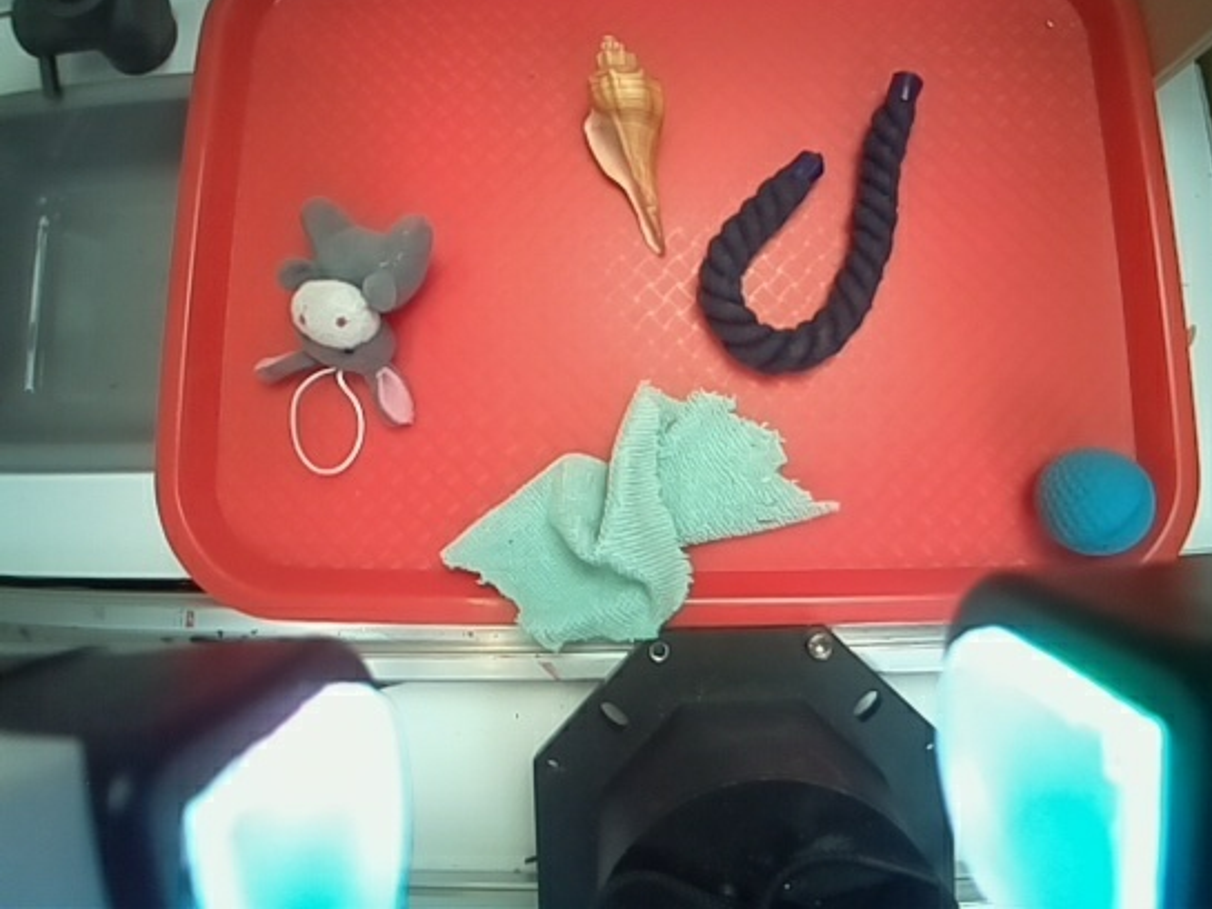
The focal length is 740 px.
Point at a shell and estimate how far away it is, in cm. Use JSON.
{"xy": [623, 138], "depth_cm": 29.4}
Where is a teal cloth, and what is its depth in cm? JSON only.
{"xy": [623, 521], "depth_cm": 26.8}
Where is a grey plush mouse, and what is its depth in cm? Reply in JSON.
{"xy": [348, 285], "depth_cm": 27.4}
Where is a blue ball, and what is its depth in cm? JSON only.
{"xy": [1093, 501], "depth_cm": 26.9}
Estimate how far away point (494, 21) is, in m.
0.308
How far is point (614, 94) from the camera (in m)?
0.291
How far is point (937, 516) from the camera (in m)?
0.291
